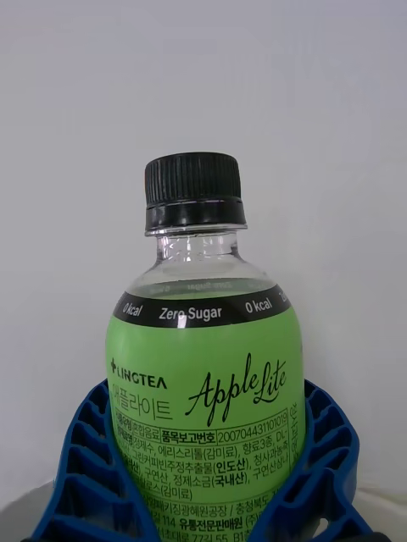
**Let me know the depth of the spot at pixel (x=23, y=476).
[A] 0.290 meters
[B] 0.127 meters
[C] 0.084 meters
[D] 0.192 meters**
A

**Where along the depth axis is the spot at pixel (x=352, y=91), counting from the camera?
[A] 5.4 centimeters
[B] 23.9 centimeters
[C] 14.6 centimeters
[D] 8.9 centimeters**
B

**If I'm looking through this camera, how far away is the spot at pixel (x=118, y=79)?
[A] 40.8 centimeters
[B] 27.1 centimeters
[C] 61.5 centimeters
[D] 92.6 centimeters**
B

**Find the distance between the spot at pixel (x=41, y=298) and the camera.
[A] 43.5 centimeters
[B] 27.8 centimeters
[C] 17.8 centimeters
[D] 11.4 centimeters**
B

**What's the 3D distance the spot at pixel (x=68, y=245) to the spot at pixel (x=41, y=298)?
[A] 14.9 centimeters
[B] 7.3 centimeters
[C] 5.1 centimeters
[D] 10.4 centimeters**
C

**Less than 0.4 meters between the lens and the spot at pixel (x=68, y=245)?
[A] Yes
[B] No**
A

